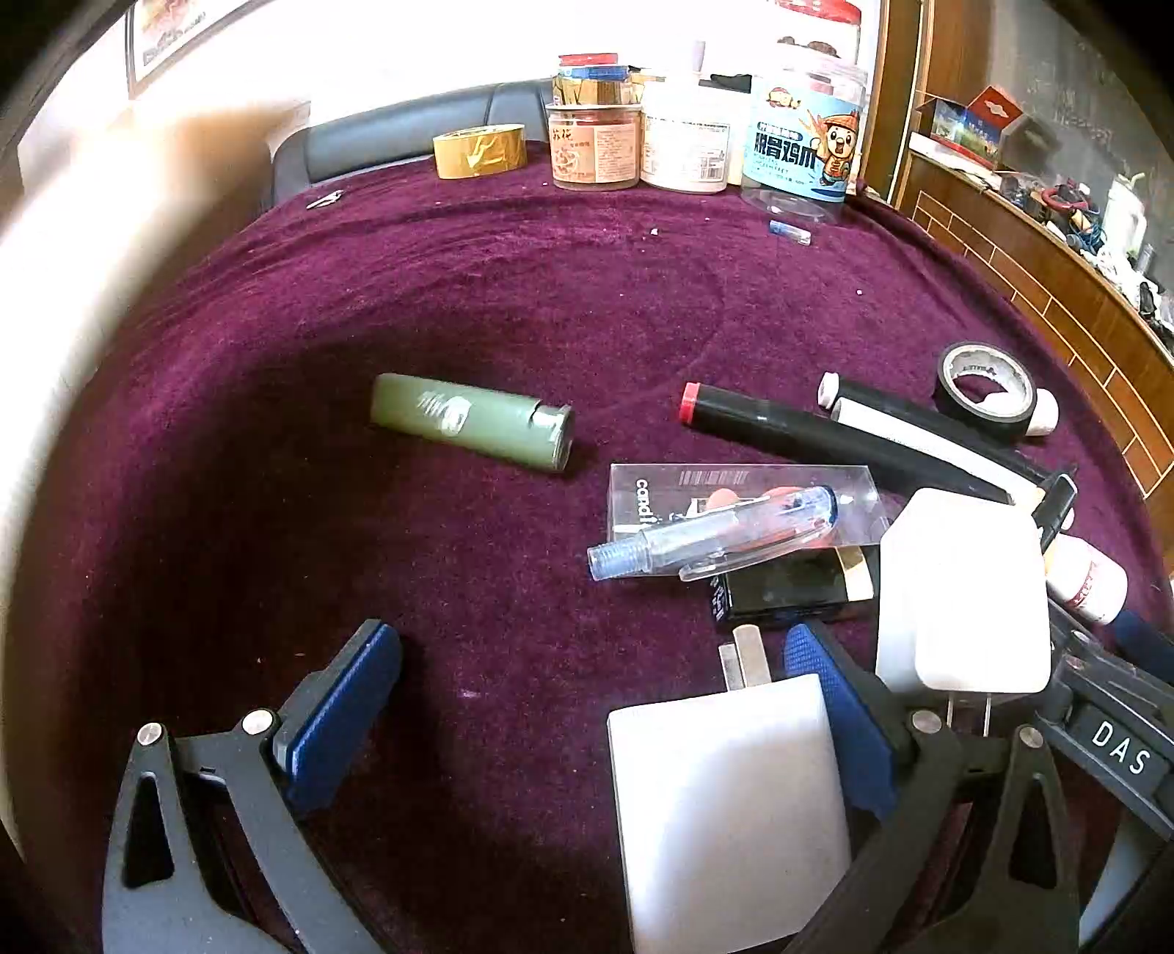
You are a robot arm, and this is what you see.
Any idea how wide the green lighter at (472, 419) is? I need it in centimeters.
2

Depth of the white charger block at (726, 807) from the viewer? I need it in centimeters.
6

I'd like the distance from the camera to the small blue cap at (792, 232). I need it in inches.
10

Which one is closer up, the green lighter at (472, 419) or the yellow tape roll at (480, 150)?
green lighter

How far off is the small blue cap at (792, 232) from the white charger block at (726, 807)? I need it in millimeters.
342

